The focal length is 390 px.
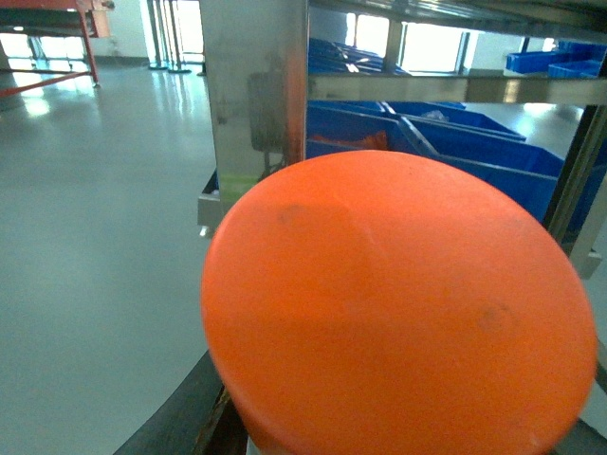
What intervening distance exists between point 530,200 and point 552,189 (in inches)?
2.00

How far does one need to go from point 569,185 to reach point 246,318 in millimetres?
902

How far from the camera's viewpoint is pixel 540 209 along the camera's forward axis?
91.4 centimetres

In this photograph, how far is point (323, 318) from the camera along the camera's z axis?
64 mm

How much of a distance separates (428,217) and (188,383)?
0.188ft

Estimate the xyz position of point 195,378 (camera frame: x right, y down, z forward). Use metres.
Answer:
(-0.022, 0.028, 0.074)

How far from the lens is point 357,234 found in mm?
74

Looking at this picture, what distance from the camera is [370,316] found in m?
0.07

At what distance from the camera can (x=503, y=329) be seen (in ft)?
0.21

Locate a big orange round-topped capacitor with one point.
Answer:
[397,302]

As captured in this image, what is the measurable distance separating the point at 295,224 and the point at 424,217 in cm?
2.6

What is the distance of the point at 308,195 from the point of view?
0.262 ft

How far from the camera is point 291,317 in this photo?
6.4 cm

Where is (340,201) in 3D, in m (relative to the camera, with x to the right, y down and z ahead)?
(0.006, -0.007, 0.079)

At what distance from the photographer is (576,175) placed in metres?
0.76
